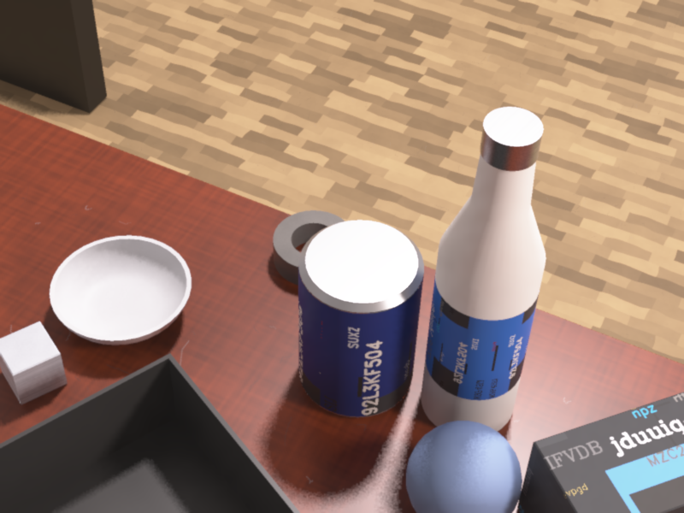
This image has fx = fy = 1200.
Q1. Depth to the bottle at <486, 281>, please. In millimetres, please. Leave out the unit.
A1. 646

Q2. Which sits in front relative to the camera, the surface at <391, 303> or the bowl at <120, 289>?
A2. surface at <391, 303>

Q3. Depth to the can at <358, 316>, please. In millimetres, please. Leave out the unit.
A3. 682

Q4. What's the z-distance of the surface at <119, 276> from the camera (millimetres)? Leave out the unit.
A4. 829

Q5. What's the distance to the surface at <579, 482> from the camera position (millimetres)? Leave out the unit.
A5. 647

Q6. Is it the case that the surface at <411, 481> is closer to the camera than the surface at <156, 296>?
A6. Yes

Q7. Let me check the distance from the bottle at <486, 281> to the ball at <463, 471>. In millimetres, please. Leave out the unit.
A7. 106

